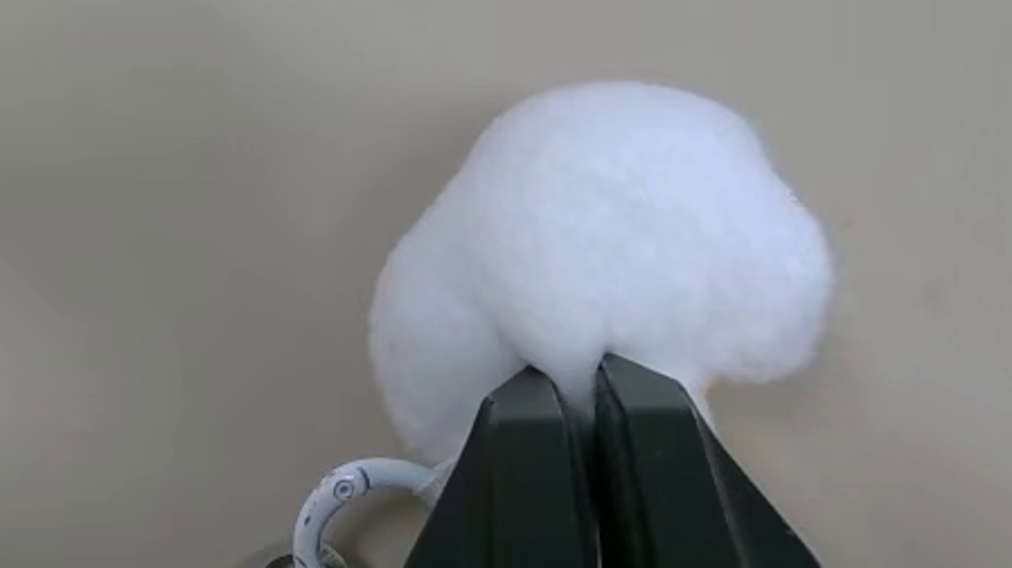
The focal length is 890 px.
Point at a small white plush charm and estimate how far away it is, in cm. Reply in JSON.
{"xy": [620, 215], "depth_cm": 9.9}
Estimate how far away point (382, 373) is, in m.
0.107
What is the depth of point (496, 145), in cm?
10.9
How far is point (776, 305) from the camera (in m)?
0.107
